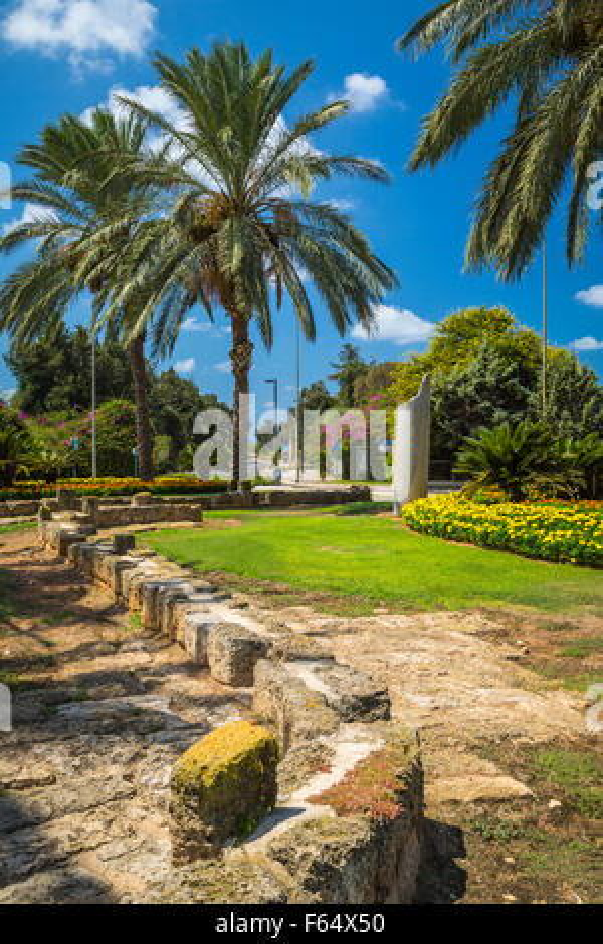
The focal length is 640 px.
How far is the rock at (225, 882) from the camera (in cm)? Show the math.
Opposite edges: (147, 892), (288, 892)
Physical size ~ 32.6 cm
Size in the image = 288 - 147 = 141 px
Depth = focal length * physical size / size in the image = 640 * 32.6 / 141 = 148.0 cm
